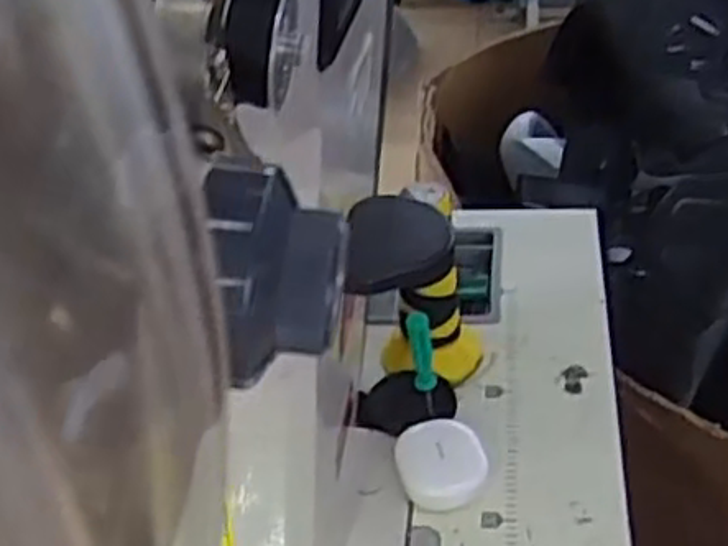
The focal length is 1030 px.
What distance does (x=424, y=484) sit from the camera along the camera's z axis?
0.543m

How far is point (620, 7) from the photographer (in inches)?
37.72

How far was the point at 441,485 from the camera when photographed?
1.769ft

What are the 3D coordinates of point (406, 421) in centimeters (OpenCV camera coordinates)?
(2.4, 8.4, 57.8)

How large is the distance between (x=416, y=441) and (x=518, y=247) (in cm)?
21.7

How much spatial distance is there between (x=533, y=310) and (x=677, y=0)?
40.4 centimetres

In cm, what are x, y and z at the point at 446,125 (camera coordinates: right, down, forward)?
(9.0, -16.0, 111.5)

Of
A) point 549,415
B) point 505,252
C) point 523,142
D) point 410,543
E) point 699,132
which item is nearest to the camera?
point 410,543

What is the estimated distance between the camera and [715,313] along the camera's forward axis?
730mm

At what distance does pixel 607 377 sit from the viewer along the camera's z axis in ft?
2.009

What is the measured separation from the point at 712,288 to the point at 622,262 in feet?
0.241

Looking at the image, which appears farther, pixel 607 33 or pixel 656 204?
pixel 607 33

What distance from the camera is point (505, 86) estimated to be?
1086mm

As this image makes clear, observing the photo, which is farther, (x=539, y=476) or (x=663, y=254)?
(x=663, y=254)

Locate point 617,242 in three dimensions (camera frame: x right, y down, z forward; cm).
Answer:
(19.8, -2.4, 79.5)

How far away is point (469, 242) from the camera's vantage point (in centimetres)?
74.5

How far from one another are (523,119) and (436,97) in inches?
3.81

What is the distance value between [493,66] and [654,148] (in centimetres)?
24.5

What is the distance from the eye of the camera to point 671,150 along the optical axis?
914mm

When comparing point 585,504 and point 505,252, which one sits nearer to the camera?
point 585,504

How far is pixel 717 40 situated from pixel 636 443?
404 mm

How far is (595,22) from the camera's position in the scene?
3.254ft

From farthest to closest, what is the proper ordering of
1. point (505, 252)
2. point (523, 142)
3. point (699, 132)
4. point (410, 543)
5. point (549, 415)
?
1. point (523, 142)
2. point (699, 132)
3. point (505, 252)
4. point (549, 415)
5. point (410, 543)
